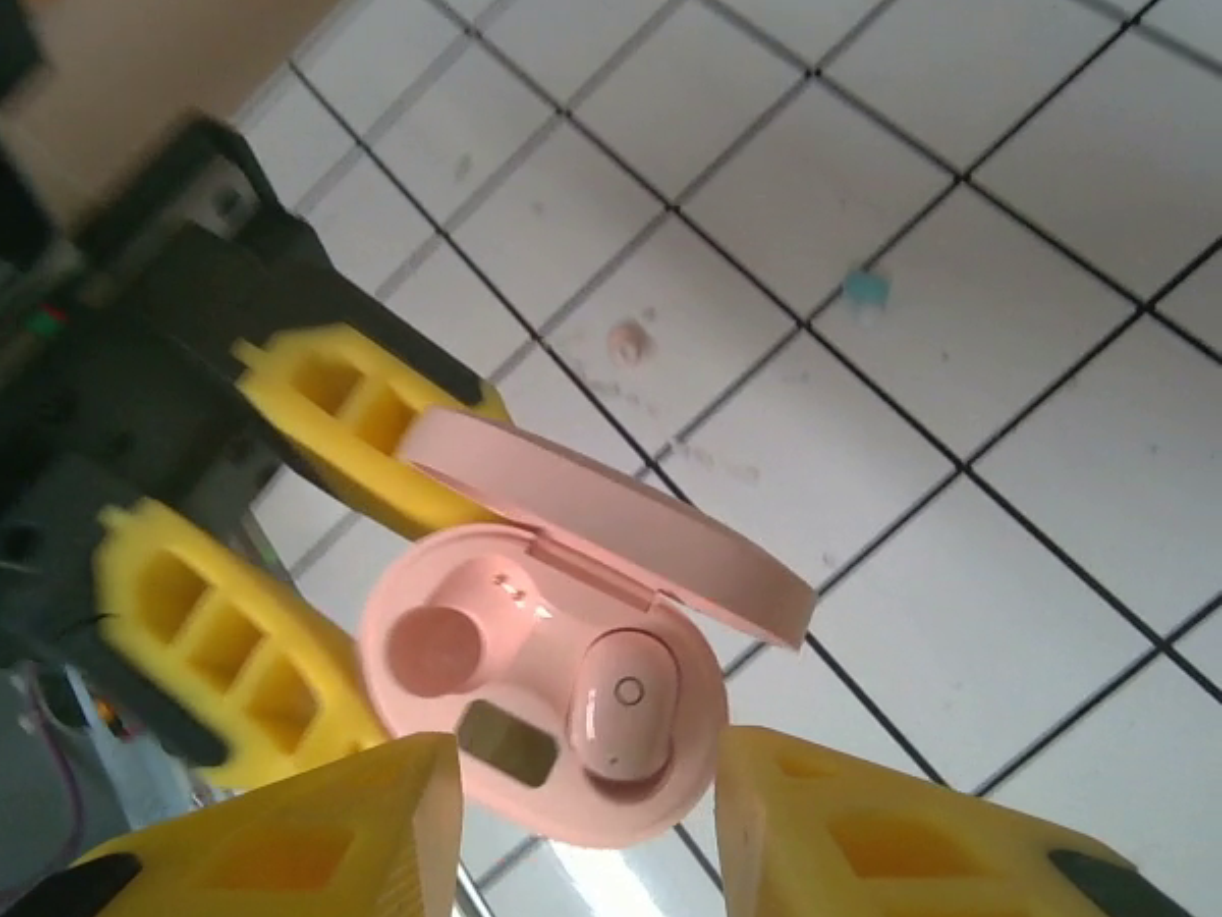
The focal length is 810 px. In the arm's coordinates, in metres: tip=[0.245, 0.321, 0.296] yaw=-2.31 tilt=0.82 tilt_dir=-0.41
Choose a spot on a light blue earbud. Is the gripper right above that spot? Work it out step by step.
Light blue earbud: at (860, 288)
Spot straight below the gripper: (642, 761)
Offset right in the image ≈ 0.048 m
Offset up in the image ≈ 0.201 m
Image right, in the arm's axes = (cos(yaw), sin(yaw)) = (cos(-2.31), sin(-2.31)) = (-0.674, -0.739)
Image up, in the arm's axes = (-sin(yaw), cos(yaw)) = (0.739, -0.674)
Move = offset right · image right + offset up · image up = 0.048 · (-0.674, -0.739) + 0.201 · (0.739, -0.674) = (0.116, -0.171) m
Goal = tip + move = (0.245, 0.321) + (0.116, -0.171) = (0.361, 0.150) m
Distance to move = √(0.116² + (-0.171)²) = 0.207 m
Lined up (within 0.02 m)? 0.207 ≥ 0.02, so no
